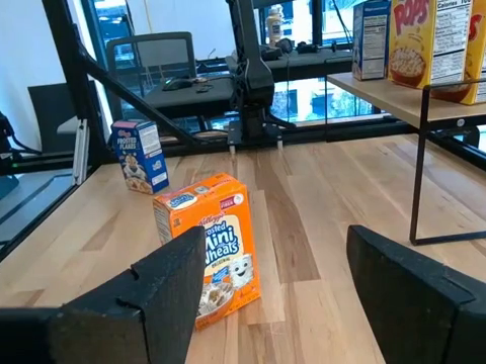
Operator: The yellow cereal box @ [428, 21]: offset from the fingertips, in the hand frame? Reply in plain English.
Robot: Estimate: 0.164 m to the right, 0.091 m up and 0.259 m forward.
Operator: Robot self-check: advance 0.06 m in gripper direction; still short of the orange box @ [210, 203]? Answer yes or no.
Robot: Yes.
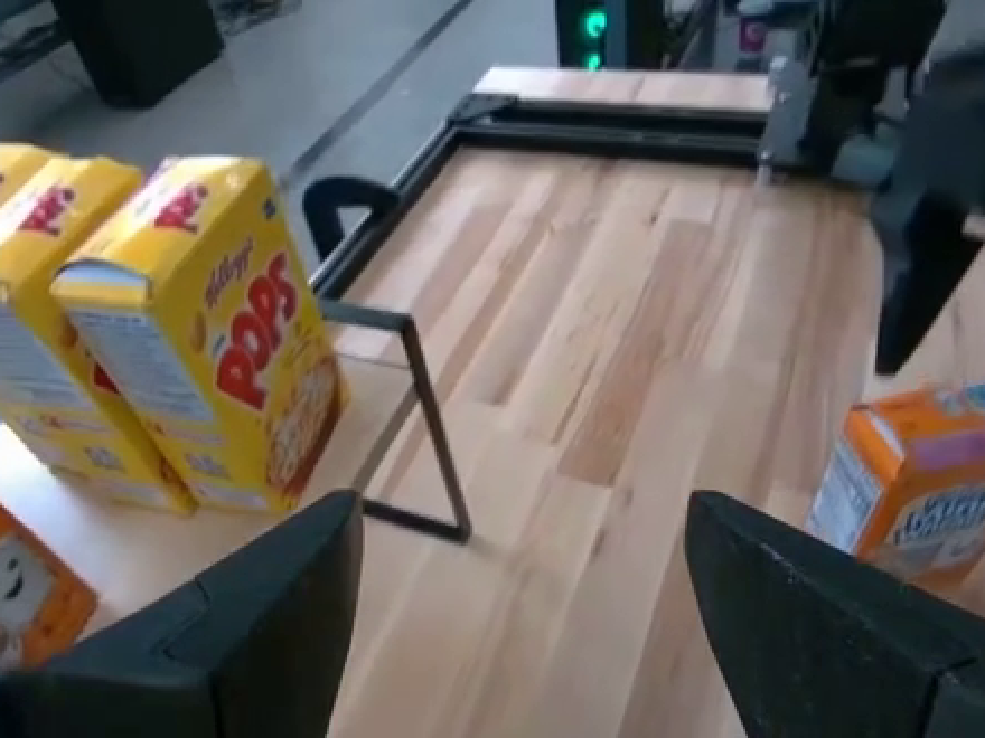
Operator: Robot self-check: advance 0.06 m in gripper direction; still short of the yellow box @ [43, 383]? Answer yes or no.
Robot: Yes.
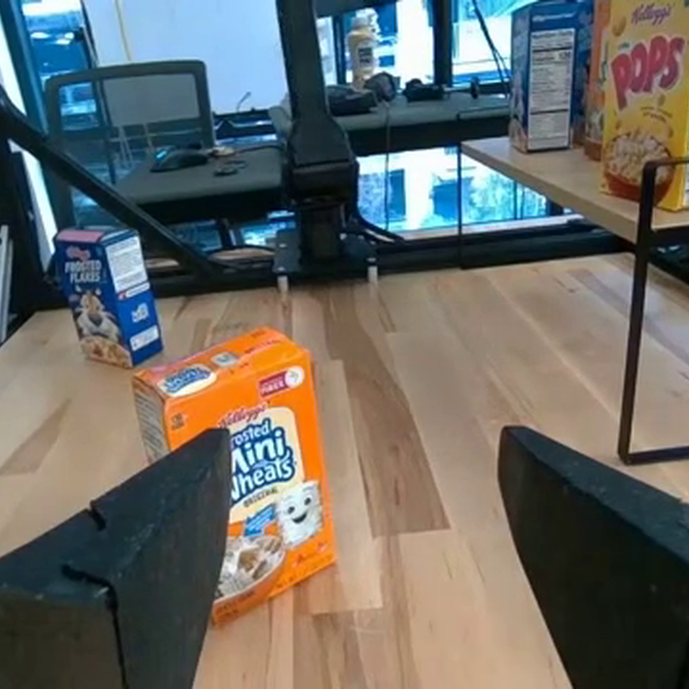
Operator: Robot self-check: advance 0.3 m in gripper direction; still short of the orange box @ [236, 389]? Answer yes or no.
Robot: No.
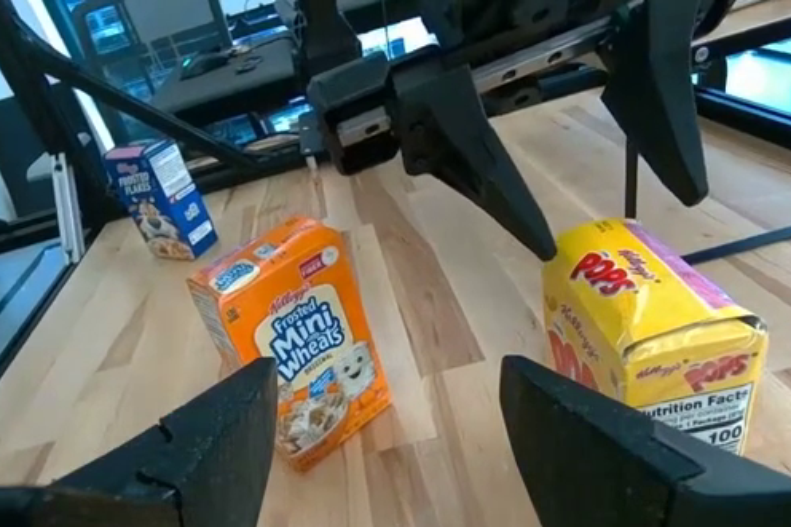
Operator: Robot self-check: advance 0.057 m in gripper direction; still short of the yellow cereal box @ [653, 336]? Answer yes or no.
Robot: No.
